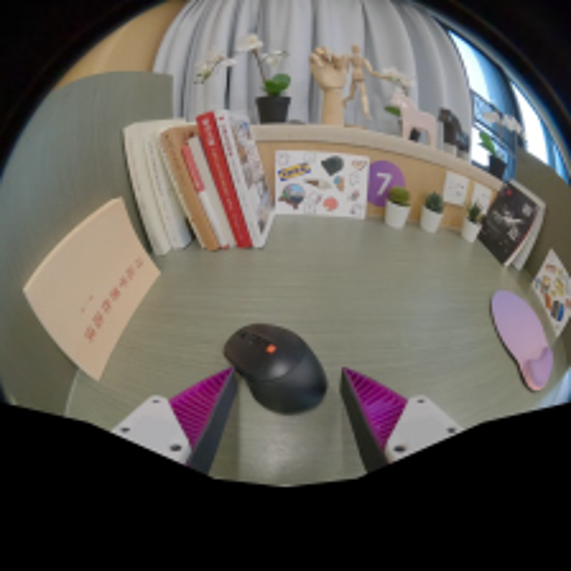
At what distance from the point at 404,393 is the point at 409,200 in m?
0.43

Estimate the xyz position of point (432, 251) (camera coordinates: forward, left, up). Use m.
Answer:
(0.393, -0.308, 0.071)

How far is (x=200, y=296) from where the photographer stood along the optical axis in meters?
0.29

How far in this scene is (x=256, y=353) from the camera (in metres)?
0.19

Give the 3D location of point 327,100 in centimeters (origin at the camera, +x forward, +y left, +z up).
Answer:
(38.4, -9.9, 43.7)

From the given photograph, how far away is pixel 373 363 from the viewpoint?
0.21 meters

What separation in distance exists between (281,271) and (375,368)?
0.641 feet

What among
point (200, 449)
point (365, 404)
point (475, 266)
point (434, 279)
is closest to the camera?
point (200, 449)

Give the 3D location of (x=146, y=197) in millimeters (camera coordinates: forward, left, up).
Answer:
(309, 242, 151)

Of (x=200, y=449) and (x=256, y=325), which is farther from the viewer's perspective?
(x=256, y=325)

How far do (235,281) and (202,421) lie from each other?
24.6 cm

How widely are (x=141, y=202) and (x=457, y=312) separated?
0.55m

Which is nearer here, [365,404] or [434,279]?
[365,404]

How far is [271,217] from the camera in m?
0.46

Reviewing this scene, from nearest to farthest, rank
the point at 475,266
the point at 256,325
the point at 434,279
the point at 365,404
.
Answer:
1. the point at 365,404
2. the point at 256,325
3. the point at 434,279
4. the point at 475,266

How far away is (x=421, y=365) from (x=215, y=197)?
374mm

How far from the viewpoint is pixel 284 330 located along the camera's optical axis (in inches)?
8.43

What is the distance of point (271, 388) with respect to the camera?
170 millimetres

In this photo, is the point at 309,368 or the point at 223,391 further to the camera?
the point at 309,368

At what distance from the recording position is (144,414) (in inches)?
2.98

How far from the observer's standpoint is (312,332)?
24.9 cm

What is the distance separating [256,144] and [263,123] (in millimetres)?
81

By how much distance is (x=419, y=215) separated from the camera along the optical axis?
49.0cm
